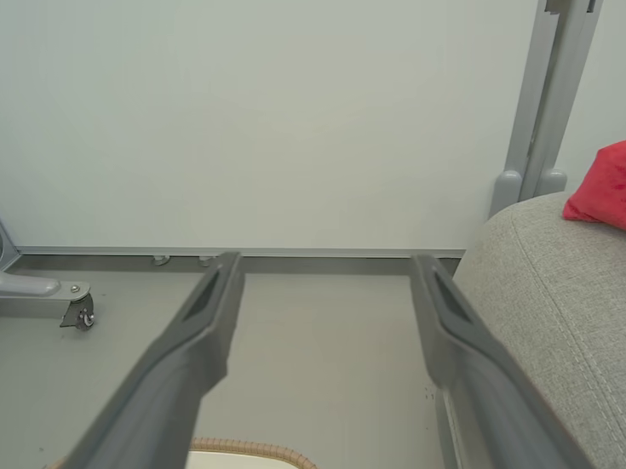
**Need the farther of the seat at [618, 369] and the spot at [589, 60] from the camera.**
spot at [589, 60]

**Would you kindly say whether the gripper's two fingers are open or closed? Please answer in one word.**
Open

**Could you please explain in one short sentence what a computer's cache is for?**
A cache keeps frequently used data close at hand so that it can be accessed more quickly.

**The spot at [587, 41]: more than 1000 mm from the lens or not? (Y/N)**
N

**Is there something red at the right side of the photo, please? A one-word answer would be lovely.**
Yes

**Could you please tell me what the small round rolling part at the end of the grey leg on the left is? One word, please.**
Caster

